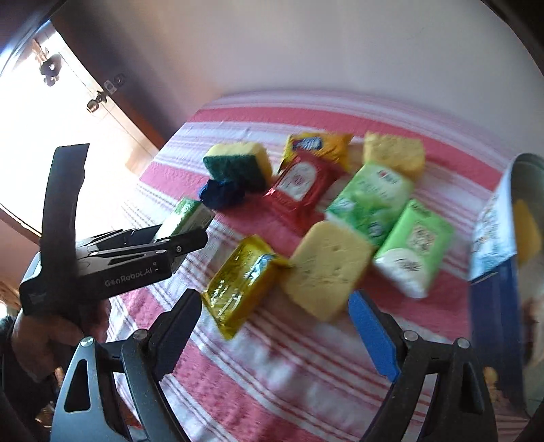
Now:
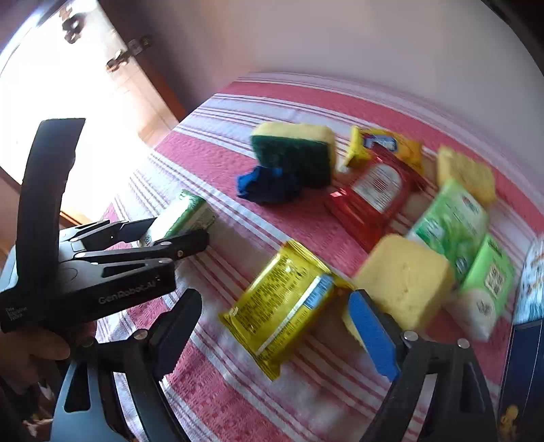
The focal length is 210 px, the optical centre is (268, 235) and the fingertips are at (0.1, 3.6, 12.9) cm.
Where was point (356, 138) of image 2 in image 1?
[288, 145]
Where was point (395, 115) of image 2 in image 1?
[331, 115]
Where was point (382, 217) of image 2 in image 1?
[302, 204]
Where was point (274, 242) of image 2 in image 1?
[228, 239]
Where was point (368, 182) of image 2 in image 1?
[288, 179]
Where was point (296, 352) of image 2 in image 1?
[249, 320]
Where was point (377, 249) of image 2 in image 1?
[309, 233]
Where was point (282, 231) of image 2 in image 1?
[233, 229]
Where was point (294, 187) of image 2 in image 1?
[237, 193]
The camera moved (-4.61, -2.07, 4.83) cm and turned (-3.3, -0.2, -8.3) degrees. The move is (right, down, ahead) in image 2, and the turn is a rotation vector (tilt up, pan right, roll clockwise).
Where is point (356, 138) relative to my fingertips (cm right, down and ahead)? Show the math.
Same point in image 1: (288, 145)
Lens distortion: too large to triangulate
Estimated depth ≈ 17.6 cm
Right of the camera ≈ 8.5 cm
Down from the camera ≈ -9.4 cm
Offset = (right, down, depth) - fingertips = (8.5, -9.4, 17.6) - (0.1, 3.6, 12.9) = (8.4, -13.0, 4.7) cm
Would closing now pinch that exact spot? no
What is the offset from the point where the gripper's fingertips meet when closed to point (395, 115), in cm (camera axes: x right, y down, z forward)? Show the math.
Same point in image 1: (331, 115)
Lens distortion: too large to triangulate
Estimated depth ≈ 20.2 cm
Right of the camera ≈ 16.6 cm
Down from the camera ≈ -15.7 cm
Offset = (right, down, depth) - fingertips = (16.6, -15.7, 20.2) - (0.1, 3.6, 12.9) = (16.5, -19.3, 7.3) cm
Would closing now pinch that exact spot? no
